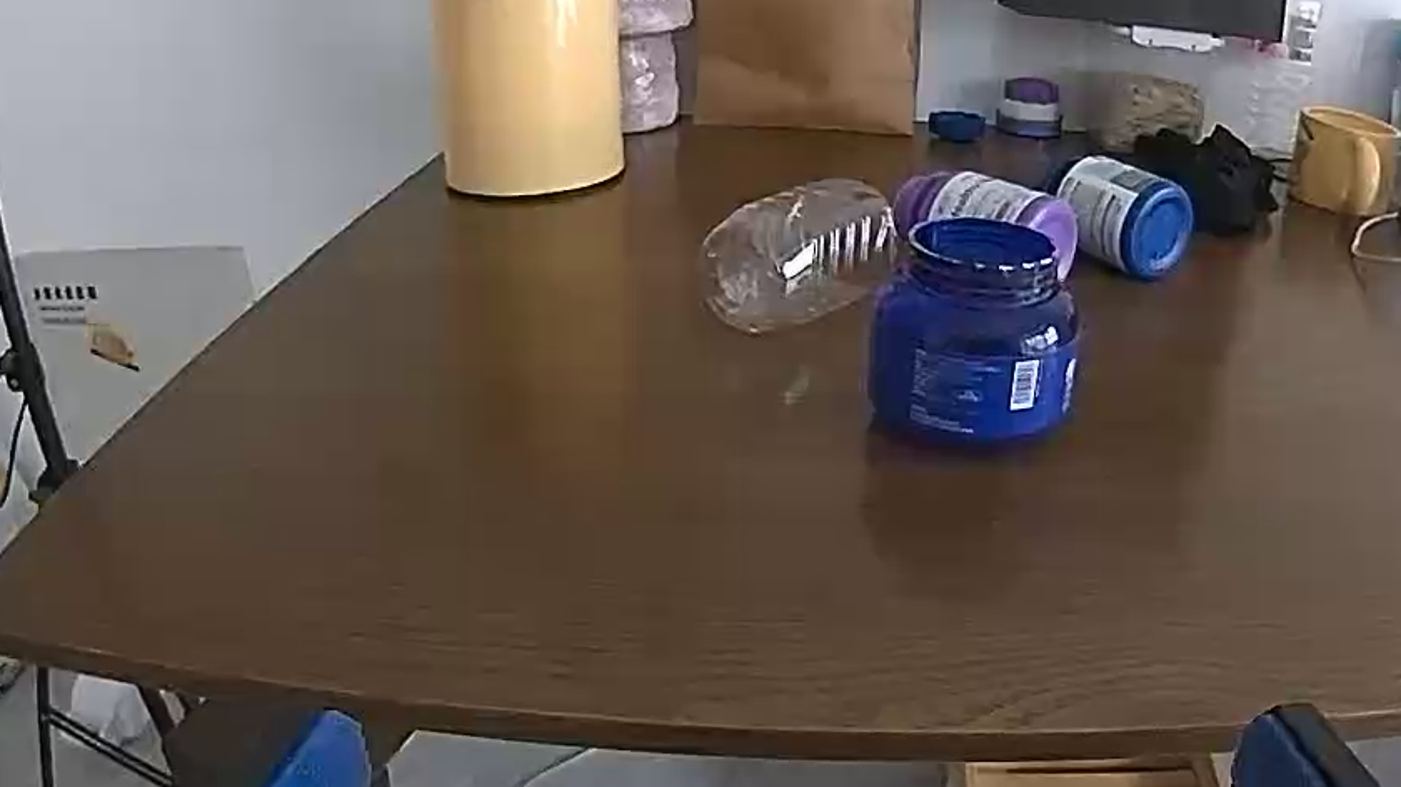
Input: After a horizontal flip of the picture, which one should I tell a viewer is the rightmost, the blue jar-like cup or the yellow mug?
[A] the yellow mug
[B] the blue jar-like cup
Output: B
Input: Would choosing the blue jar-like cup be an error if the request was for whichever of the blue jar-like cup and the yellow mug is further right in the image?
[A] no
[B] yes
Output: B
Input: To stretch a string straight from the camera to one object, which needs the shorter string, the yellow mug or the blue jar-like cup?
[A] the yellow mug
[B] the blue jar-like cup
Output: B
